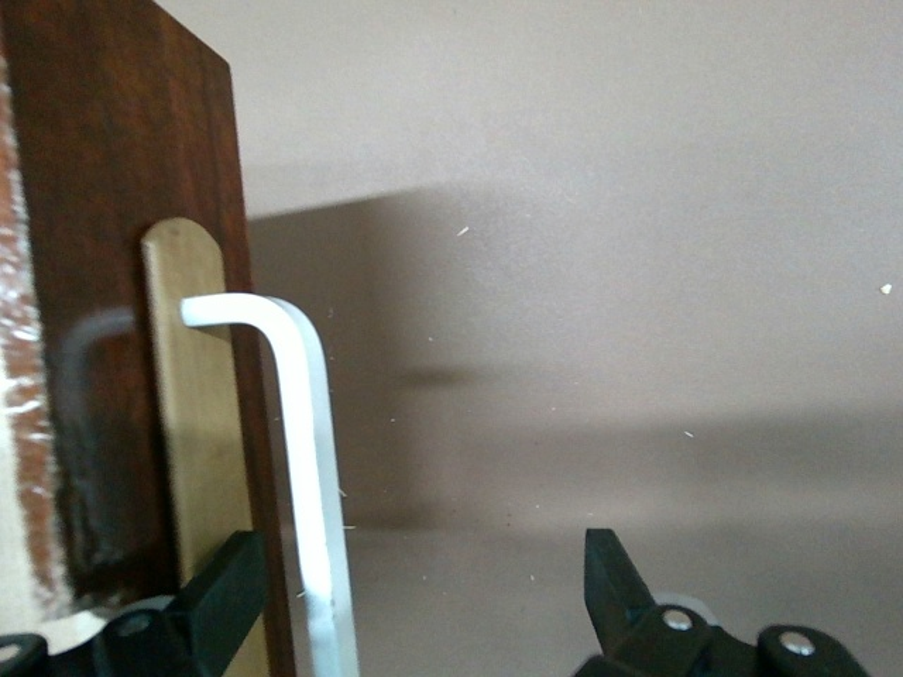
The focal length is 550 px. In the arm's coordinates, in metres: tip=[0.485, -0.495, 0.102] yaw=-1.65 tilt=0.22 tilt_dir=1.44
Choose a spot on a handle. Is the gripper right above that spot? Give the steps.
Handle: pixel (287, 327)
Spot straight below the gripper: (482, 452)
Gap right in the picture ≈ -0.023 m
Gap up in the picture ≈ 0.068 m
Picture right, in the arm's axes = (cos(yaw), sin(yaw)) = (cos(-1.65), sin(-1.65)) = (-0.079, -0.997)
Picture up, in the arm's axes = (-sin(yaw), cos(yaw)) = (0.997, -0.079)
Move = gap right * picture right + gap up * picture up = -0.023 * (-0.079, -0.997) + 0.068 * (0.997, -0.079) = (0.070, 0.018) m
Goal = tip + move = (0.485, -0.495) + (0.070, 0.018) = (0.555, -0.477) m
Length of the move = sqrt(0.070^2 + 0.018^2) = 0.072 m
Lined up (within 0.02 m)? 0.072 >= 0.02, so no
